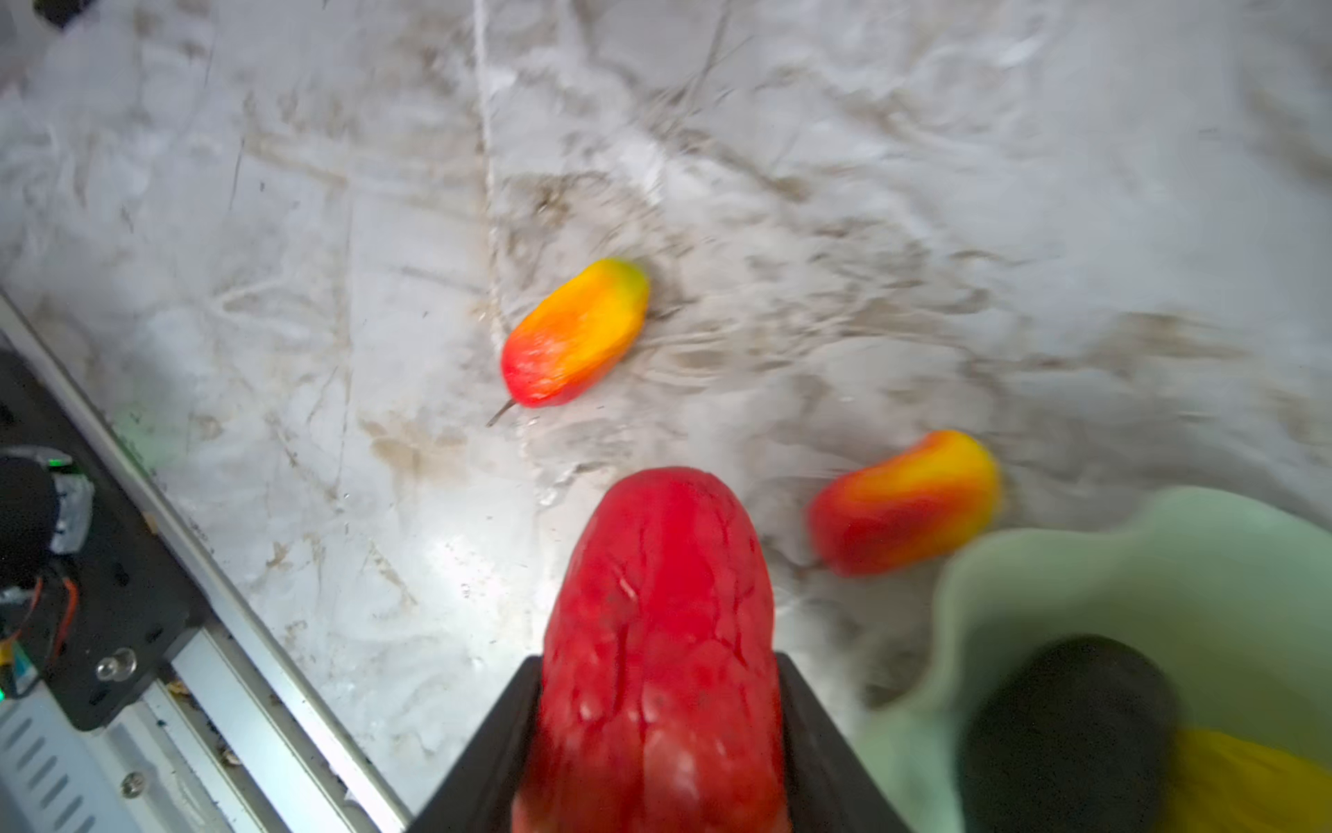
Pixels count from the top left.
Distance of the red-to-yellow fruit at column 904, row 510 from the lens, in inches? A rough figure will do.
7 inches.
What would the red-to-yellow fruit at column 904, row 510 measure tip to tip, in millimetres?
77 millimetres.
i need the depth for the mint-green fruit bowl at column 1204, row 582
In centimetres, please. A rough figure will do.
17 centimetres.
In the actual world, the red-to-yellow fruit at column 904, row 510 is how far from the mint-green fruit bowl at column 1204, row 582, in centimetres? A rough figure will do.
10 centimetres.
